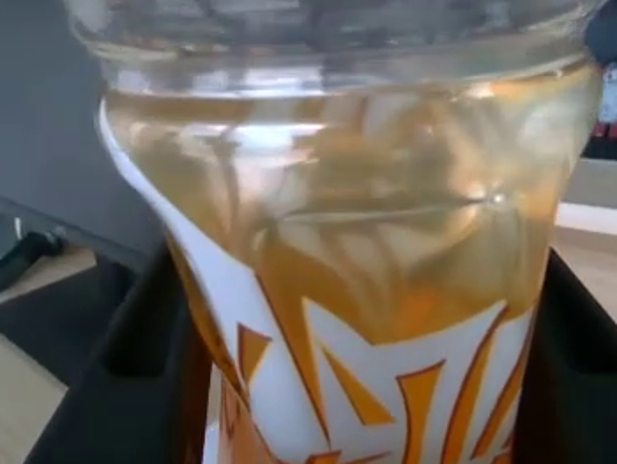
(1) Please determine whether point 140,335 is closer to the camera than point 34,330. Write 1 for yes and 0 for no.
Solution: 1
(2) i need the depth for point 124,372
Solution: 8.1 cm
(3) What distance separates point 117,236 from the camera?
Solution: 47.8 cm
